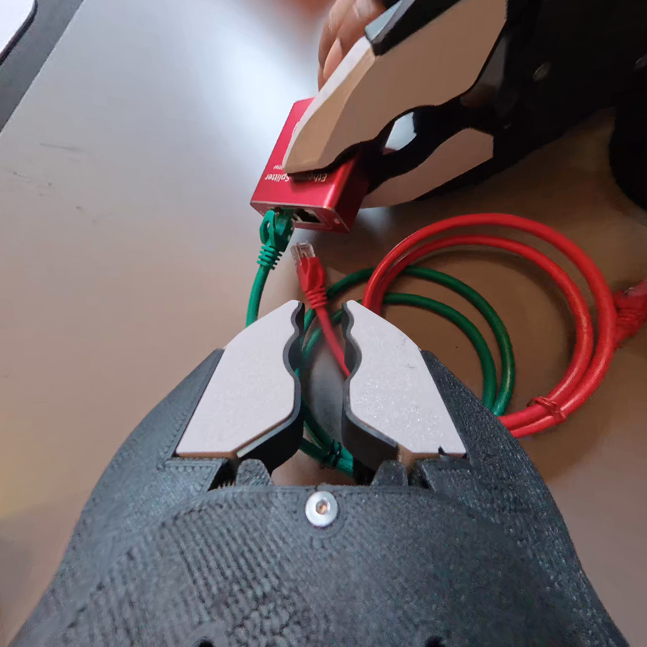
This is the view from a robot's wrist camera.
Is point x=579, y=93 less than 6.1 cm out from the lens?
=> No
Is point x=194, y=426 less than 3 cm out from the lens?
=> No
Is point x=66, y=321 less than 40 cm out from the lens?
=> Yes
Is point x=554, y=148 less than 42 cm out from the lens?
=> Yes
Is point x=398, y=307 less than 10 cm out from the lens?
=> No
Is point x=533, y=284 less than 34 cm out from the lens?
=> Yes
